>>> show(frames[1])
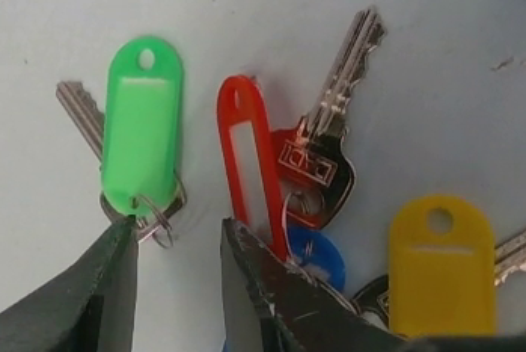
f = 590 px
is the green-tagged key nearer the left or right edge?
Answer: Left.
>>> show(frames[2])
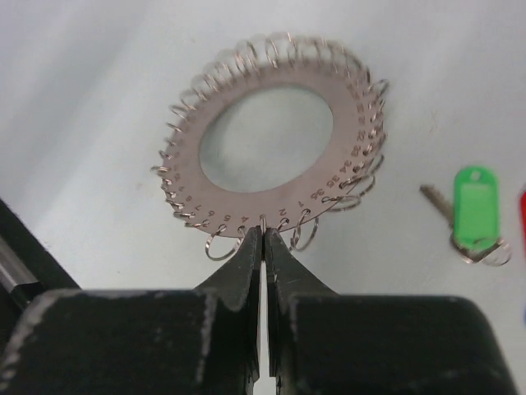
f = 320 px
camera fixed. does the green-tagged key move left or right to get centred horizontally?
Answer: Left.
